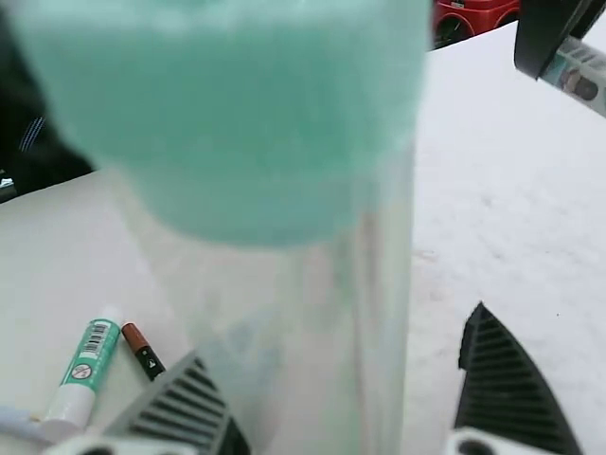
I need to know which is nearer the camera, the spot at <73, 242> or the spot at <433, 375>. the spot at <433, 375>
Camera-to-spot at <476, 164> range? 0.325 metres
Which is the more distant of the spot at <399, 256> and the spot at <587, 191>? the spot at <587, 191>
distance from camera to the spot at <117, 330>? 0.282 metres
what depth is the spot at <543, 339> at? 0.221 metres
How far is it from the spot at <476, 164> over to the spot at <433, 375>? 0.175 metres
